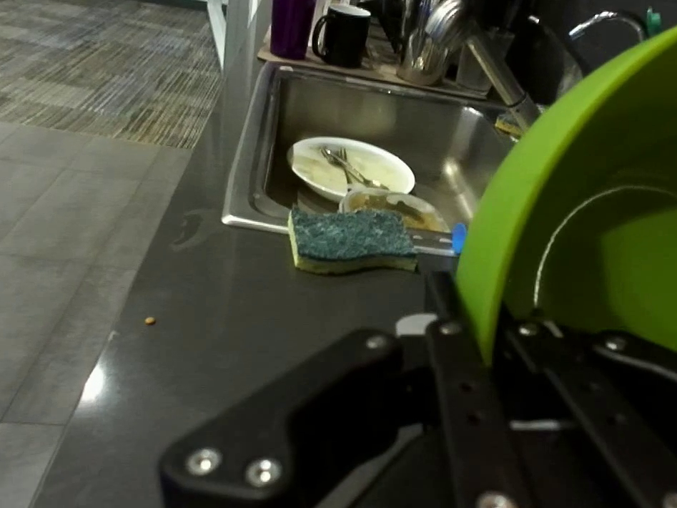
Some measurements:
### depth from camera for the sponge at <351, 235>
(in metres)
0.46

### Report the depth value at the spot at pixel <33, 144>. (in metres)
2.32

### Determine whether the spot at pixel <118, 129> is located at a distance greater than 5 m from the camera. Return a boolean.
false

